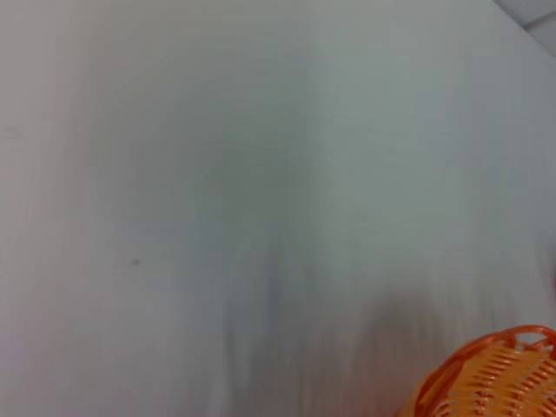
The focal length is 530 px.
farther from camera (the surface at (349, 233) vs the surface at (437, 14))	The surface at (437, 14)
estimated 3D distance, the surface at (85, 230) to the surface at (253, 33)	4.6 in
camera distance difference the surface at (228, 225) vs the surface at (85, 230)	1.4 in
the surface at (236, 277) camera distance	7.4 in
